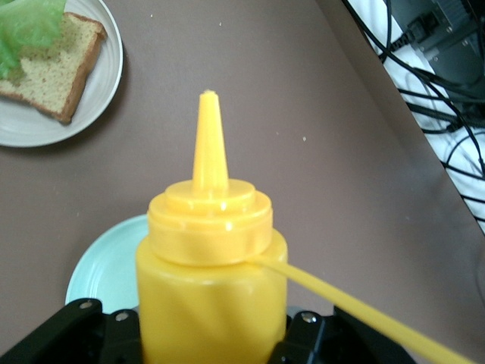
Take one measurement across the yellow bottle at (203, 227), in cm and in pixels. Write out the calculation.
Real size: about 3.8 cm
Endpoints: (148, 227), (272, 227)
Size in the image = 272 - 148 = 124 px
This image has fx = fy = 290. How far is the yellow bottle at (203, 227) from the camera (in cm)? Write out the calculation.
Distance = focal length * real size / size in the image = 290 * 3.8 / 124 = 8.9 cm
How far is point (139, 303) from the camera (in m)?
0.093
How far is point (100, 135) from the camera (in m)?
0.336
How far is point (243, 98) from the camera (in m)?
0.363
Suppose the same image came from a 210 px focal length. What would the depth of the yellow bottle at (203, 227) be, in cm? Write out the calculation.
Distance = focal length * real size / size in the image = 210 * 3.8 / 124 = 6.4 cm
